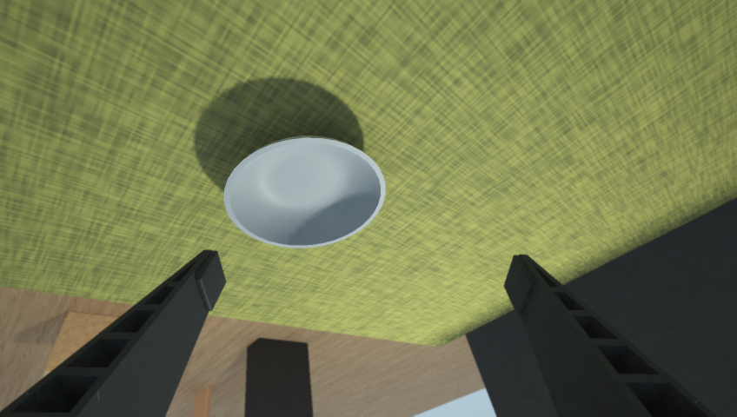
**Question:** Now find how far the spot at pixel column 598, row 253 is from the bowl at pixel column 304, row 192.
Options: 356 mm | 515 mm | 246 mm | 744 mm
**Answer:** 356 mm

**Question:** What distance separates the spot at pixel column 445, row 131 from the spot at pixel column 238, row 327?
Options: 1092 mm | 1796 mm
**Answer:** 1796 mm

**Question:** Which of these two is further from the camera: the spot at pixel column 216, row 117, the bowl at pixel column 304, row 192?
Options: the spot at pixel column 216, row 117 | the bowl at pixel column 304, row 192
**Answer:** the bowl at pixel column 304, row 192

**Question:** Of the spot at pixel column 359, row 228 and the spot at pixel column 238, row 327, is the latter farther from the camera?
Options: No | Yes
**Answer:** Yes

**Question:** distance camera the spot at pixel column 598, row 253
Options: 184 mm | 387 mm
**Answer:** 387 mm

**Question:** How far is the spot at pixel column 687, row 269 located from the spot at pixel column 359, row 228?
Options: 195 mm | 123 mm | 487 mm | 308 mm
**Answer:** 487 mm

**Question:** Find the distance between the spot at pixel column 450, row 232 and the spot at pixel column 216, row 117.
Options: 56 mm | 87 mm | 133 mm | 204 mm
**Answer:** 204 mm

